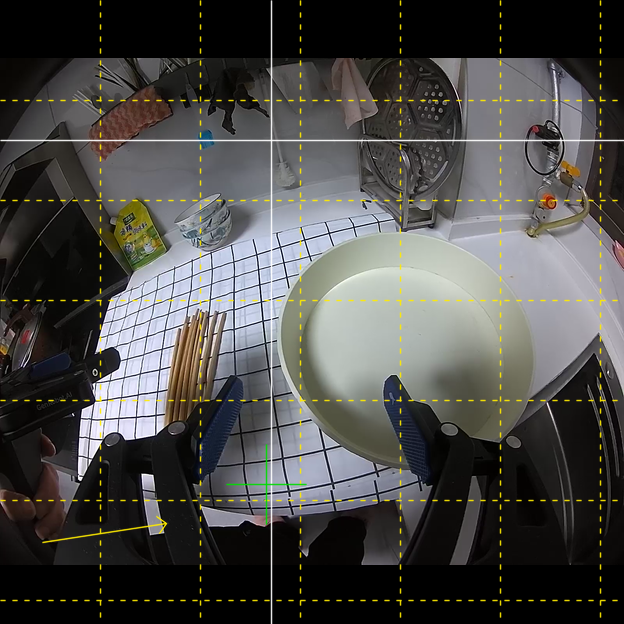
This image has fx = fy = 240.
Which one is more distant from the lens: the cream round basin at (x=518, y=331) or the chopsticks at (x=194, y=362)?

I think the chopsticks.

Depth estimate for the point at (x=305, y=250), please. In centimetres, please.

Maybe 42.8 cm.

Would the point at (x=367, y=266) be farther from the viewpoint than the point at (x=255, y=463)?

Yes

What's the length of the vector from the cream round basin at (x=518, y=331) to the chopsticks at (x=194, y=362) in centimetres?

That's roughly 43.9 cm.

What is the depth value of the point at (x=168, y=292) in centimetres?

Around 42.8 cm.

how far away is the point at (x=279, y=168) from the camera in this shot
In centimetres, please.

The camera is 47.2 cm from the point at (x=279, y=168).

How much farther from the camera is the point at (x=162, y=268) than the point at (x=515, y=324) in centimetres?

My estimate is 28.4 cm.

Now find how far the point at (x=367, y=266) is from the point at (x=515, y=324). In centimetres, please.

My estimate is 22.4 cm.

